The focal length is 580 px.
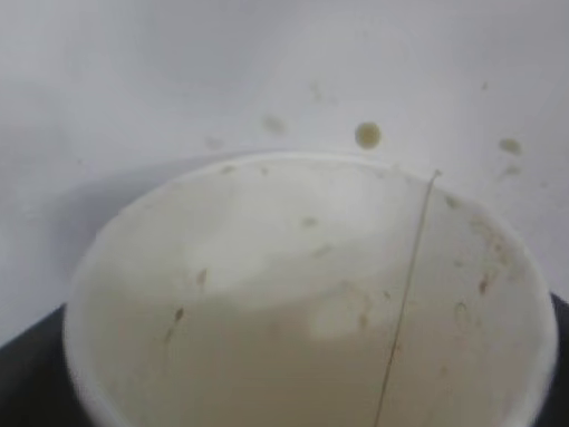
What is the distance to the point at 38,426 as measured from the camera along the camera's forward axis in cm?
7.9

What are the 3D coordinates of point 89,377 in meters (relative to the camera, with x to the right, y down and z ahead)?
(-0.030, 0.026, 0.094)

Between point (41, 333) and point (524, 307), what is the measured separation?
3.21 inches

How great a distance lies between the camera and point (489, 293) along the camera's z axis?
112 mm

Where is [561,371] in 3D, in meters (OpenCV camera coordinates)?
(0.042, 0.024, 0.086)

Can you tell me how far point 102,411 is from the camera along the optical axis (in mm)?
90

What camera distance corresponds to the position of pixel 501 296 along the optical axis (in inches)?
4.26

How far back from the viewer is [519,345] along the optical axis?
0.10m

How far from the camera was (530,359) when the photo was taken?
95 mm

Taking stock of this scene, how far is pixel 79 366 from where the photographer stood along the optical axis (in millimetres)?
90

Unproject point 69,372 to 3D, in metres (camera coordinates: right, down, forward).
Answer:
(-0.031, 0.023, 0.088)

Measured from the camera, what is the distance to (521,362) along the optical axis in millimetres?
98

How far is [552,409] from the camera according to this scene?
0.09 meters
